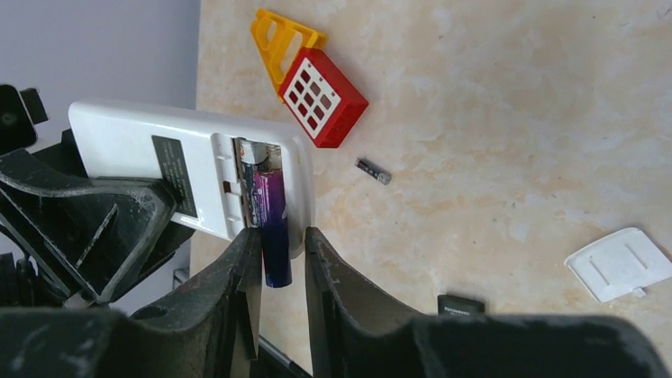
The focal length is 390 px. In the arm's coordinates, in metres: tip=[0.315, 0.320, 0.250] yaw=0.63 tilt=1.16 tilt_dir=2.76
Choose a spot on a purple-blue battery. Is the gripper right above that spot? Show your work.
Purple-blue battery: pixel (268, 179)
Where the gripper would land: (281, 233)
Gap right in the picture ~ 0.004 m
Gap up in the picture ~ 0.021 m
Picture right, in the arm's axes = (cos(yaw), sin(yaw)) = (cos(0.63), sin(0.63)) = (0.808, 0.589)
Picture up, in the arm's axes = (-sin(yaw), cos(yaw)) = (-0.589, 0.808)
Move = gap right * picture right + gap up * picture up = 0.004 * (0.808, 0.589) + 0.021 * (-0.589, 0.808) = (-0.009, 0.019) m
New position = tip + move = (0.315, 0.320) + (-0.009, 0.019) = (0.306, 0.339) m
Distance to move = sqrt((-0.009)**2 + 0.019**2) = 0.021 m
Lined up (within 0.02 m)? 0.021 >= 0.02, so no
